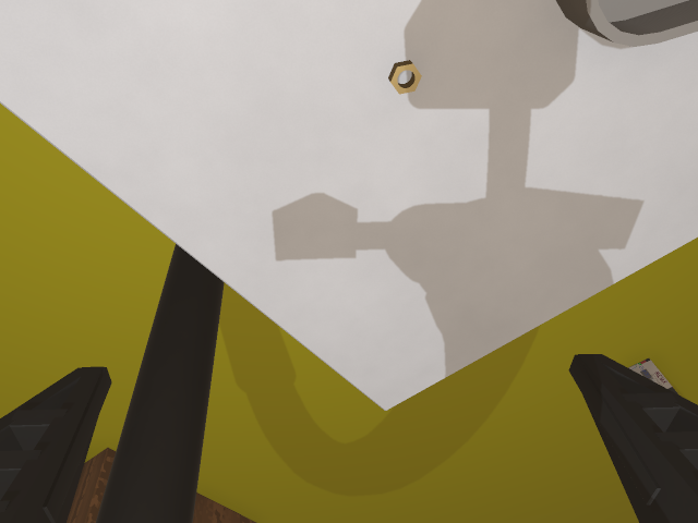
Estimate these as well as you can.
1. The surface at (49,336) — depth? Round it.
Maybe 112 cm.
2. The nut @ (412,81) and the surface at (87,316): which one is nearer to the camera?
The nut @ (412,81), it seems.
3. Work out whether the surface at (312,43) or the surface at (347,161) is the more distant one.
The surface at (347,161).
